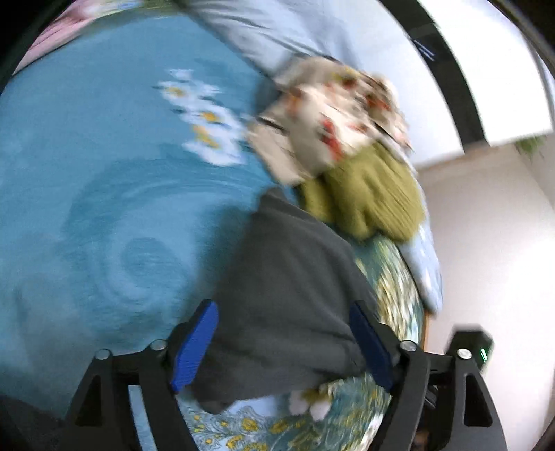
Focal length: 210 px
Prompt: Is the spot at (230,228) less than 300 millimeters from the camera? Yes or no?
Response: Yes.

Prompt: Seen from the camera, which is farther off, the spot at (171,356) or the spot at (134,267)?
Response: spot at (134,267)

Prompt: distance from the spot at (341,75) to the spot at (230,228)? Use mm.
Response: 329

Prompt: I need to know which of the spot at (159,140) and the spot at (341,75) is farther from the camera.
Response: spot at (341,75)

